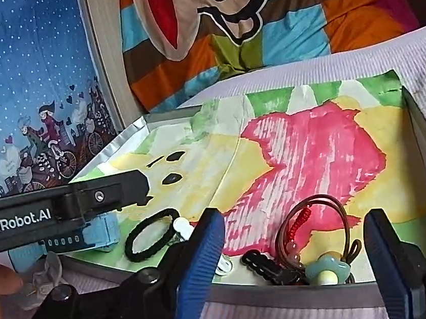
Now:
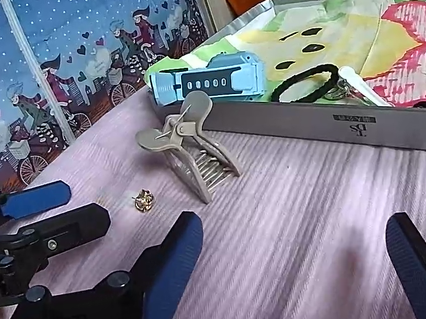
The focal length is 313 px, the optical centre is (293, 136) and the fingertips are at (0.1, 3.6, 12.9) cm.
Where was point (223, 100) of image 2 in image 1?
[75, 257]
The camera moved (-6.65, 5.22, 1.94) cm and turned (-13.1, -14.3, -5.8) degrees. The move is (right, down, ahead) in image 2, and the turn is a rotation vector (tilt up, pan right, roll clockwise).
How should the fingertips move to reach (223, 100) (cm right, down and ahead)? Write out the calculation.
Match in image 1: (75, 257)
Lens distortion: too large to triangulate
Estimated depth: about 20.3 cm
Right of the camera = (x - centre x) * depth / focal length = (223 - 293) * 20.3 / 313 = -4.5 cm
Down from the camera = (y - centre y) * depth / focal length = (100 - 136) * 20.3 / 313 = -2.3 cm
From the fingertips = (right, down, depth) - fingertips = (-4.5, -2.3, 20.3) - (0.1, 3.6, 12.9) = (-4.6, -5.9, 7.4) cm
Between the fingers? no
